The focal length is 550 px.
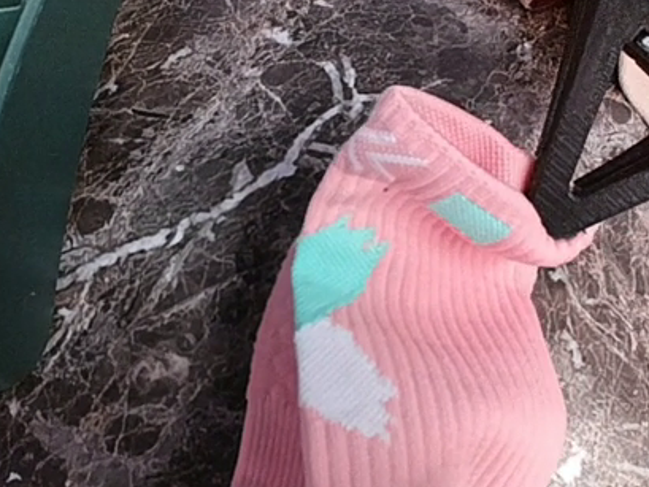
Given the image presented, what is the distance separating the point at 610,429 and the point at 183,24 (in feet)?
0.830

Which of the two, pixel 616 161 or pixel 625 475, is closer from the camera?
pixel 616 161

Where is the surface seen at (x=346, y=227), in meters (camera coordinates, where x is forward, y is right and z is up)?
(0.150, 0.006, 0.004)

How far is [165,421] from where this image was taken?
0.171 meters

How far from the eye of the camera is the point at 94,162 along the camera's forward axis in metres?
0.204

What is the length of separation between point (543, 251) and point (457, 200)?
1.36 inches

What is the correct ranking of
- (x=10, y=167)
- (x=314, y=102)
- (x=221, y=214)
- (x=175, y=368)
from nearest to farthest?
(x=10, y=167) → (x=175, y=368) → (x=221, y=214) → (x=314, y=102)

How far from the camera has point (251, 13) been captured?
24.0 centimetres

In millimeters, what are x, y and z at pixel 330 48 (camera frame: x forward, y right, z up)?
(236, 3, 88)

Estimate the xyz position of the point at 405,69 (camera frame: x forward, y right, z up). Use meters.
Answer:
(0.236, 0.037, 0.079)

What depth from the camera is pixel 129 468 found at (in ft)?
0.538

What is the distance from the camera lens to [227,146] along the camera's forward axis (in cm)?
21.2

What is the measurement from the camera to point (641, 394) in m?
0.192

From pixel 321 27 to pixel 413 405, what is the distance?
0.178 m

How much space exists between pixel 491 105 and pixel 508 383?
13.7cm

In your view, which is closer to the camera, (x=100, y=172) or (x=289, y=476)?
(x=289, y=476)

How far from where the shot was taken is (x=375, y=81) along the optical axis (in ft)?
0.758

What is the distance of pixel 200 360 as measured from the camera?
7.10 inches

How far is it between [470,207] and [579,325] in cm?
9.6

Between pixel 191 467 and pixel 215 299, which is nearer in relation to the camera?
pixel 191 467

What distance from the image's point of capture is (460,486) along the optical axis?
13.0 centimetres

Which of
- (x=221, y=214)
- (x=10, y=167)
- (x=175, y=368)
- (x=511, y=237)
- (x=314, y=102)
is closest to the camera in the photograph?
(x=10, y=167)

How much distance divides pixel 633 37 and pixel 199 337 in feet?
0.532
